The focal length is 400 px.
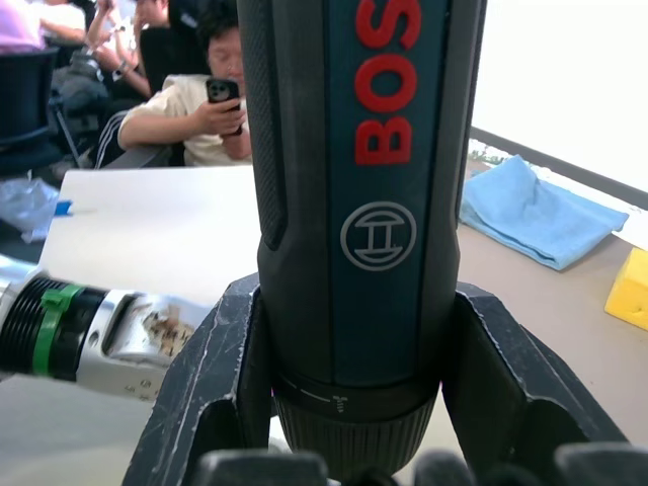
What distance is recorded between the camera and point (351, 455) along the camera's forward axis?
0.079 metres

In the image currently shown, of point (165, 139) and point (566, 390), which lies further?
point (165, 139)

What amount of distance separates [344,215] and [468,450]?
0.161 ft

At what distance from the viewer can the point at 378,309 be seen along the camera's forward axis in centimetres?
6.6

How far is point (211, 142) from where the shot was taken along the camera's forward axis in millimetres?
1024

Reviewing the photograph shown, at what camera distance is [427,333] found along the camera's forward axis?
0.237 feet

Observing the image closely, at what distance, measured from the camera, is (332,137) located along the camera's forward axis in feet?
0.190

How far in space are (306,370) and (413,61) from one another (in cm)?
5.5

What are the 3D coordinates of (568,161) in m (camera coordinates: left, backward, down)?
(-0.448, -0.720, -0.143)

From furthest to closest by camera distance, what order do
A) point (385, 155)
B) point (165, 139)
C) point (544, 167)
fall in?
point (165, 139), point (544, 167), point (385, 155)

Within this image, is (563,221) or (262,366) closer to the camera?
(262,366)

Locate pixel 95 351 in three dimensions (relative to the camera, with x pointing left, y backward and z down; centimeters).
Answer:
(12.0, -20.6, 5.9)

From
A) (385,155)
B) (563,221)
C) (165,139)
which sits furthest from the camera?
(165,139)

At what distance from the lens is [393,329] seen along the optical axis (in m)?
0.069

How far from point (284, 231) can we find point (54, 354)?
20.3 cm

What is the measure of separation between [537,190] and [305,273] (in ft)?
2.003

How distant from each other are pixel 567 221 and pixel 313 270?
580mm

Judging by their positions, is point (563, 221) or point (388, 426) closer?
point (388, 426)

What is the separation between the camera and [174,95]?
1.052 metres

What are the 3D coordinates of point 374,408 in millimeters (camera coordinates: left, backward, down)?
(-9, -74, 32)

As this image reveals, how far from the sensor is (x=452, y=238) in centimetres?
6.6

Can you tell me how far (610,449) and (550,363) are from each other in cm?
1.3

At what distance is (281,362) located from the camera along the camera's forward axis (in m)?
0.076
